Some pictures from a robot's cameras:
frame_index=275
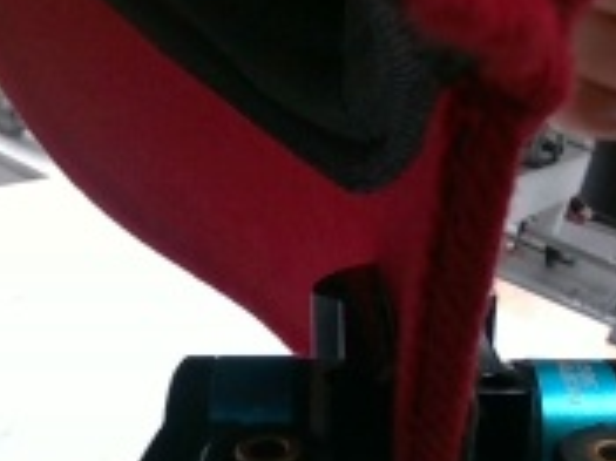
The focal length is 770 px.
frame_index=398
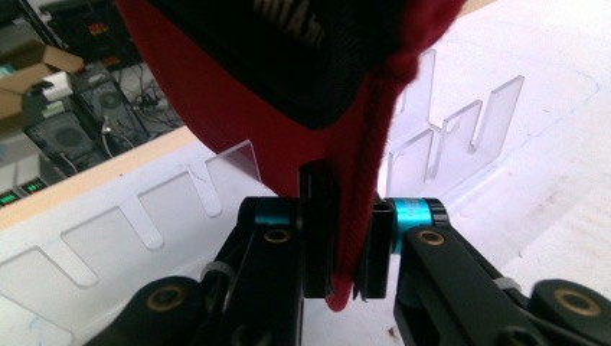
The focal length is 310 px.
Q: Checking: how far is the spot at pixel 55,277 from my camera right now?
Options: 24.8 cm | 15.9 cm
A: 15.9 cm
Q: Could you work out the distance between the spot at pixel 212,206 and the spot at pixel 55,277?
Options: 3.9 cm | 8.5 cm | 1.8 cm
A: 8.5 cm
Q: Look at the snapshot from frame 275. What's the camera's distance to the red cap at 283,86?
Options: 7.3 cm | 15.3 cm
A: 7.3 cm
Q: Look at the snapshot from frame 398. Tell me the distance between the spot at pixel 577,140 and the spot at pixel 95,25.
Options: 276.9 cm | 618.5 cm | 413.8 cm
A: 276.9 cm
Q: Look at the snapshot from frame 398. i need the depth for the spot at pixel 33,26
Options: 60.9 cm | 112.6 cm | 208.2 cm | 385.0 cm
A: 208.2 cm
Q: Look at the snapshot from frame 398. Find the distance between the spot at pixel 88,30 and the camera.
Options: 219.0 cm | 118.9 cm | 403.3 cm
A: 219.0 cm
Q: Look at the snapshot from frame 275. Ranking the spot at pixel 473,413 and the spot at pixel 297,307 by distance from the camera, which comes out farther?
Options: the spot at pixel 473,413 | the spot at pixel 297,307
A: the spot at pixel 297,307
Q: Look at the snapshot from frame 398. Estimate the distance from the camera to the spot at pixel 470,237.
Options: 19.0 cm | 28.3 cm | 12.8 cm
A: 19.0 cm
